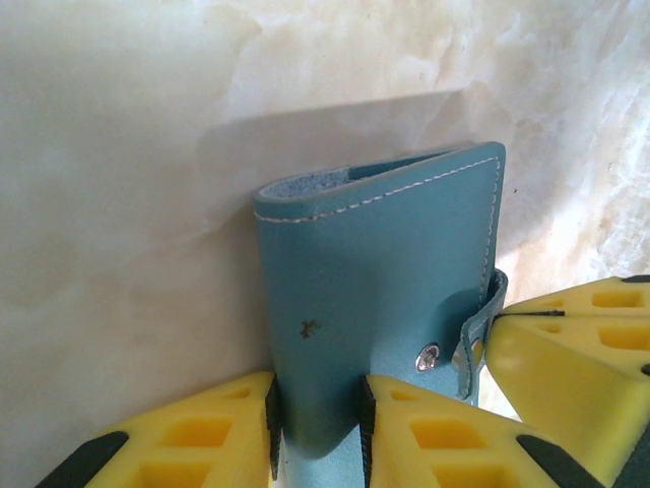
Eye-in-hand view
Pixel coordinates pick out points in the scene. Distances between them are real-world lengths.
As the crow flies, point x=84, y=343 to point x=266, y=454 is 40 millimeters.
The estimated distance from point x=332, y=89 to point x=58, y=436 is 82 millimeters.
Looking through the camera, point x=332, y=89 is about 82 millimeters away.
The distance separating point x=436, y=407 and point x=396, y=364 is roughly 24 millimeters.
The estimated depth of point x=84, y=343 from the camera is 66 millimeters.
